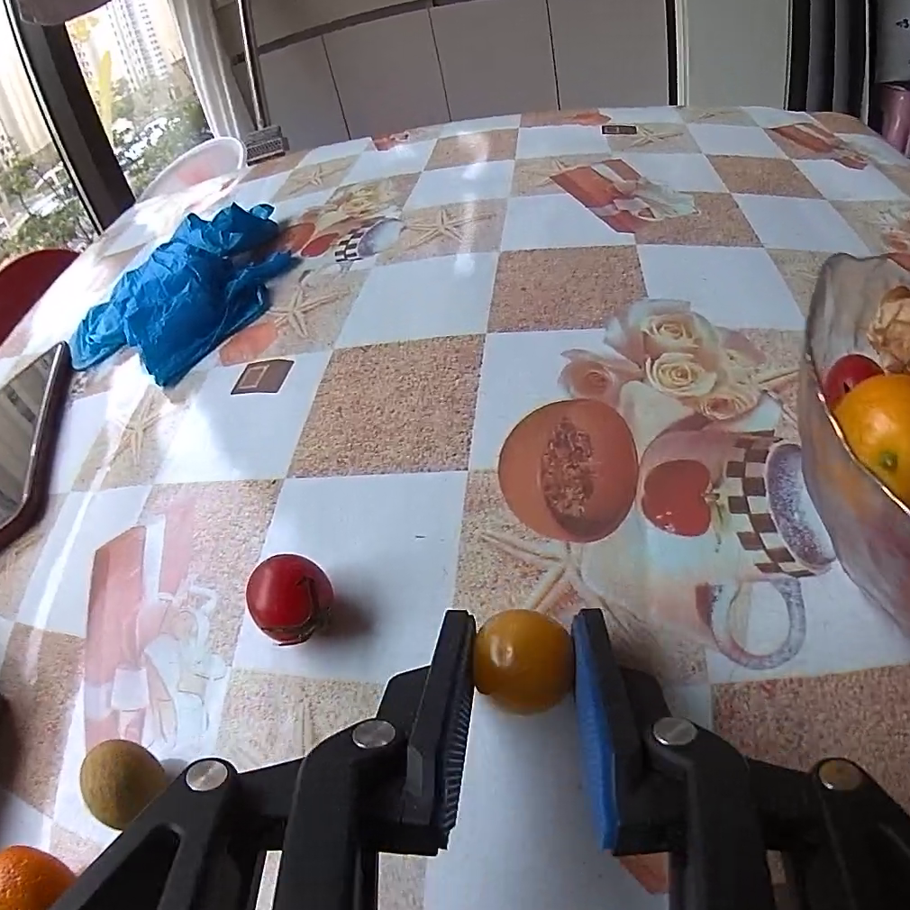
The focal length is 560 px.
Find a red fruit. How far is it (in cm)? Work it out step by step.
Pixel: (676, 489)
Endpoints: (641, 497), (708, 497)
Apparent size = 708 - 641 = 67 px
Actual size: about 2.0 cm
Depth = focal length * actual size / apparent size = 560 * 2.0 / 67 = 16.7 cm
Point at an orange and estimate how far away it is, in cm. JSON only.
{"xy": [901, 429], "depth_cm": 9.6}
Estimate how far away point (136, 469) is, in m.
0.190
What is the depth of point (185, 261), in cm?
22.9
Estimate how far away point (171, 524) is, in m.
0.170
